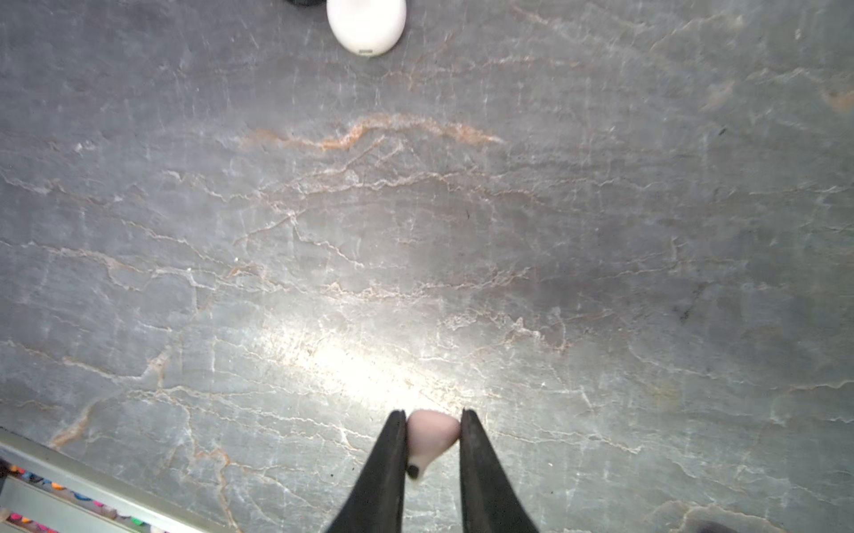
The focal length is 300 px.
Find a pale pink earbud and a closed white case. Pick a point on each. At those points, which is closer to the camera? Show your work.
Pale pink earbud: pixel (432, 433), depth ≈ 8.8 cm
Closed white case: pixel (366, 22), depth ≈ 18.2 cm
Depths: 8.8 < 18.2
Closer to the camera: pale pink earbud
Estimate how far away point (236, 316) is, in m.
0.205
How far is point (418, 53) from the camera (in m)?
0.200
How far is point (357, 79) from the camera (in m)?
0.202
